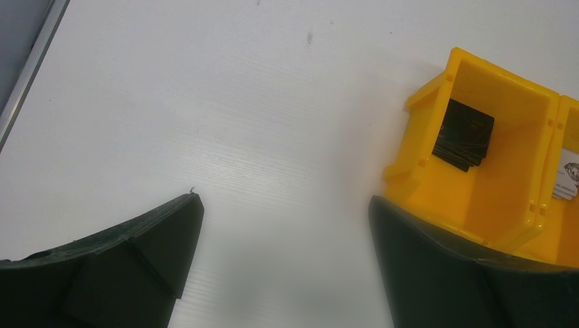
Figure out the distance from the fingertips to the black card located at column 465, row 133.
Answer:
28.1 cm
